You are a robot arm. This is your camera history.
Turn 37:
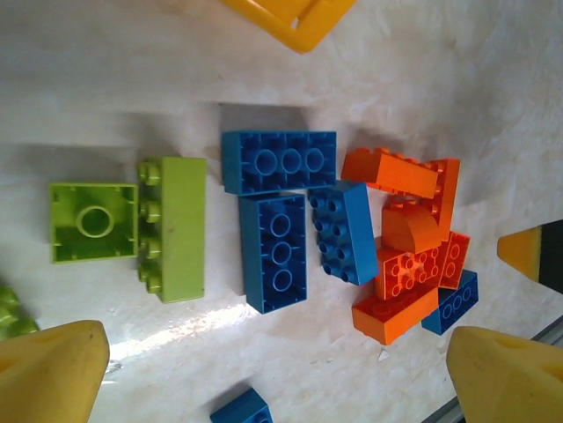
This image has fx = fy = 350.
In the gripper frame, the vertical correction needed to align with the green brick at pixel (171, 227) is 0.002 m up.
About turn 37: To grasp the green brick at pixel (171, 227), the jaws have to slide left.
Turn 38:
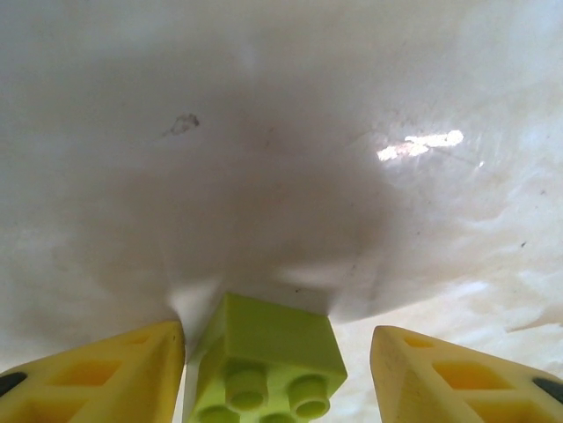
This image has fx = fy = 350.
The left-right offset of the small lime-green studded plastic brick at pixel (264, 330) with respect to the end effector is 0.004 m to the left.
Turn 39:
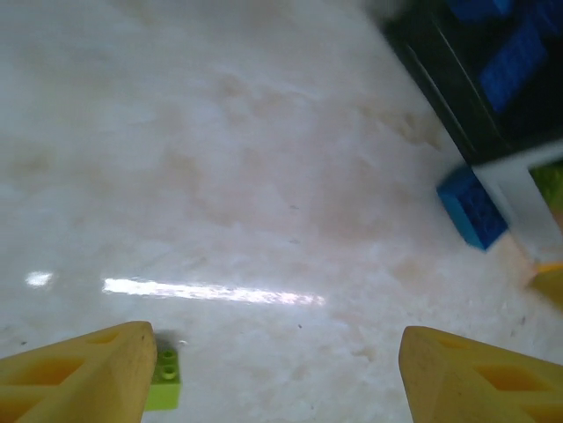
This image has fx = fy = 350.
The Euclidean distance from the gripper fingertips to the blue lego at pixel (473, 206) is 0.230 m.
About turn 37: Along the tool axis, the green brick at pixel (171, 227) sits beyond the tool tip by 0.060 m.
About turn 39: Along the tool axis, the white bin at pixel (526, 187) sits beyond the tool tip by 0.160 m.
